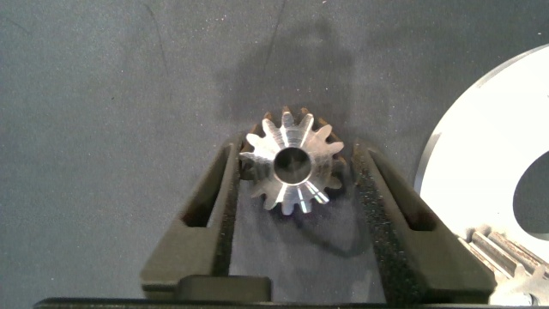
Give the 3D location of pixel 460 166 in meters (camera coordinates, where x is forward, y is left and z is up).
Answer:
(0.129, -0.087, -0.006)

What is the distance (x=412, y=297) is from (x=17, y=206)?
0.603 ft

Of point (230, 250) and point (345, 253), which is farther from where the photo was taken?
point (345, 253)

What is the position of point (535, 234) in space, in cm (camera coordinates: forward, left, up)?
(14.2, -13.5, -4.1)

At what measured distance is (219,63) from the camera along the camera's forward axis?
12.4 centimetres

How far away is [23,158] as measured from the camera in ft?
0.448

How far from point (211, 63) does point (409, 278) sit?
10.9 centimetres

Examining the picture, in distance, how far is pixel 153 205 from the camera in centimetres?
14.2

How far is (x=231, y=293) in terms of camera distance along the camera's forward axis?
0.061 m

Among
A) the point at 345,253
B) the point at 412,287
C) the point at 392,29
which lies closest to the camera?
the point at 412,287

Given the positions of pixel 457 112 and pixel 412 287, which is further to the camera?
pixel 457 112

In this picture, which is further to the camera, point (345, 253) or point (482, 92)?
point (345, 253)

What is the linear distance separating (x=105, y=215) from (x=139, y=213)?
18 millimetres

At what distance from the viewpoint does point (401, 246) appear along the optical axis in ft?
0.241

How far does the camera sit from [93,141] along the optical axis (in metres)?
0.134

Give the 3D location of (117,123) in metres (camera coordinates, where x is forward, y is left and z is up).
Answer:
(0.131, 0.074, 0.015)

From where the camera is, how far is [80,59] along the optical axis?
125 millimetres

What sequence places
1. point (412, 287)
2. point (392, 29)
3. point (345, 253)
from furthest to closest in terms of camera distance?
point (345, 253) → point (392, 29) → point (412, 287)

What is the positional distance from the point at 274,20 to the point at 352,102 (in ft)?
0.164

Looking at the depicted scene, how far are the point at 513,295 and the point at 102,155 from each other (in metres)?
0.206

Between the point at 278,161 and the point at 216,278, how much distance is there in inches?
2.37

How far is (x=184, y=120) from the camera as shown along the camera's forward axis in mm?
130

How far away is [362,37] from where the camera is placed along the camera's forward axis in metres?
0.120
